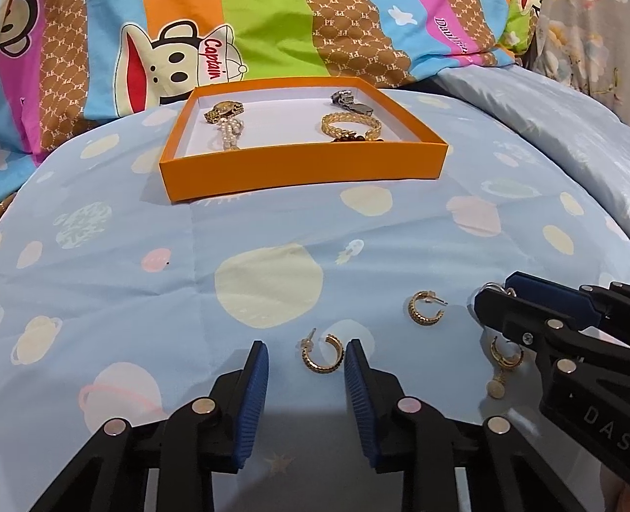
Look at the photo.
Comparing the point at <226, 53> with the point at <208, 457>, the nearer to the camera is the point at <208, 457>.
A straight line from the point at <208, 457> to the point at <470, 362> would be 0.12 m long.
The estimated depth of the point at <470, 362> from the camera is 0.12 m.
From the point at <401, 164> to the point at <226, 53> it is 0.39 m.
